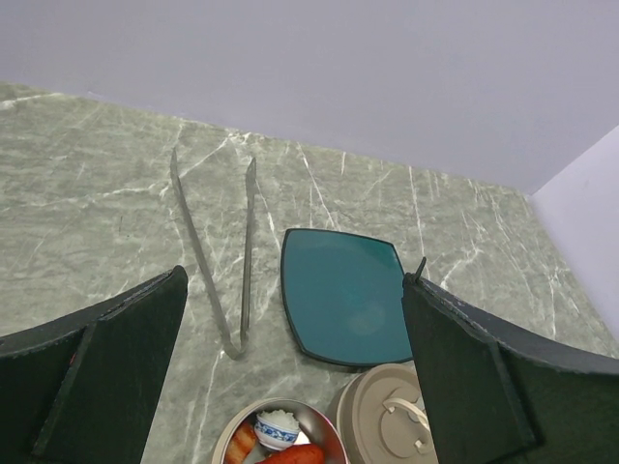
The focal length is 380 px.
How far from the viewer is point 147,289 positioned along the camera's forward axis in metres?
0.118

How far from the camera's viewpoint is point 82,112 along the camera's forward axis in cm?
50.2

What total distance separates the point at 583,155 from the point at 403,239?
52.1 centimetres

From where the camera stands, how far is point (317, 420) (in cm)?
34.0

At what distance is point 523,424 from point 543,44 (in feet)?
2.287

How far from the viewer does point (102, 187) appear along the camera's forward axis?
1.465ft

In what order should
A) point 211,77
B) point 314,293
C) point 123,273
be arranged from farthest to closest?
point 211,77
point 314,293
point 123,273

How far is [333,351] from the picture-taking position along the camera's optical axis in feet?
1.375

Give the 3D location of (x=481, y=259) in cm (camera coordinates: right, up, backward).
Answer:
(30.3, -4.4, -66.1)

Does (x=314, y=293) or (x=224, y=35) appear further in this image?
(x=224, y=35)

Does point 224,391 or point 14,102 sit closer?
point 224,391

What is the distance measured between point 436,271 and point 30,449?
0.584 metres

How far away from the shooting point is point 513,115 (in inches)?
27.37

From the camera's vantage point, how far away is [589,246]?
2.574 ft

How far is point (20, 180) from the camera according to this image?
0.411 meters

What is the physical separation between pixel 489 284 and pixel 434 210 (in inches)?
6.31

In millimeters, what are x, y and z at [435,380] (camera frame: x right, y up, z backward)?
(37, -43, -110)

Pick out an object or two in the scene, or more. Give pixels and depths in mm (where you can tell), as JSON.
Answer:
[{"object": "open tin", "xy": [224, 444], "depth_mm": 291}, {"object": "red sausage", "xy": [298, 454]}, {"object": "teal rounded-square plate", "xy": [343, 295], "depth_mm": 477}]
